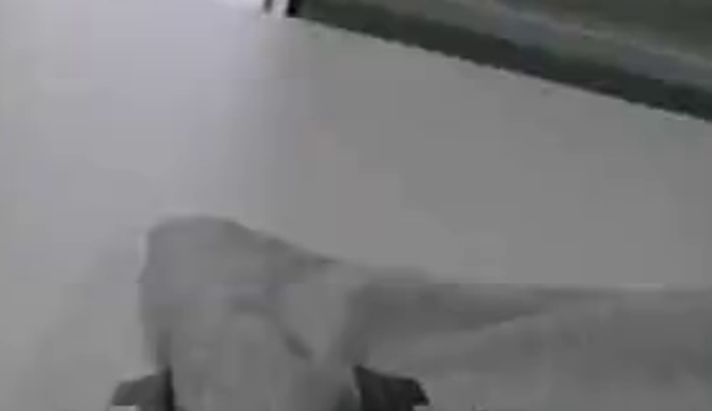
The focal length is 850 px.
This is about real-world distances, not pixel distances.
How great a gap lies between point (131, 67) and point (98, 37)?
4.2 cm

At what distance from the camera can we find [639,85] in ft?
5.157

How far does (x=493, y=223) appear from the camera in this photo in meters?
0.397

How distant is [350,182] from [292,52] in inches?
6.84

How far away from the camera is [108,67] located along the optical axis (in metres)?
0.425

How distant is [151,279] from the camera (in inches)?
10.39

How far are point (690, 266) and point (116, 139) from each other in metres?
0.270

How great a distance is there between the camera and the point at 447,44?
1.530 m

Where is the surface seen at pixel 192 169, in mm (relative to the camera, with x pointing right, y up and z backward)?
(-70, 15, -351)

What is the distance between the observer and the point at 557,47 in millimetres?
1180

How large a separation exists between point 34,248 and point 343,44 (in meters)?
0.349

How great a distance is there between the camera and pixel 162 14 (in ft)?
1.735

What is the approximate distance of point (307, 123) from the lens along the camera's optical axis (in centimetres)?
43.4

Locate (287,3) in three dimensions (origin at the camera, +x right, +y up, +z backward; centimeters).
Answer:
(-8.7, 24.7, -102.7)

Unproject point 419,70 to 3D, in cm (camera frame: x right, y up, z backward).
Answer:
(4.0, 9.1, -58.1)

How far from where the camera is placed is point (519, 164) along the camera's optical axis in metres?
0.475
